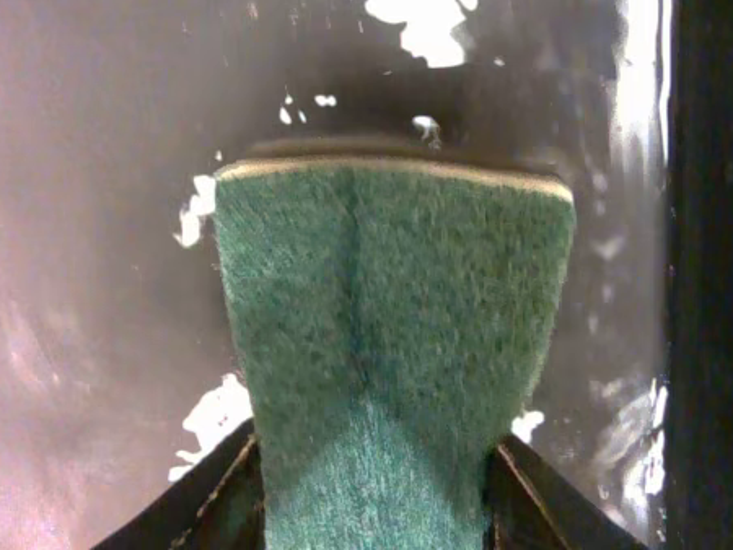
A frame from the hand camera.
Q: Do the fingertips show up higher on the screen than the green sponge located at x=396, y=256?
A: no
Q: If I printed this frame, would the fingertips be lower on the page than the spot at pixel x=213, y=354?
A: yes
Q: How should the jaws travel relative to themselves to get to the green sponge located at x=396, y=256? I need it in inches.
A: right 0.2 in; up 1.5 in; forward 0.0 in
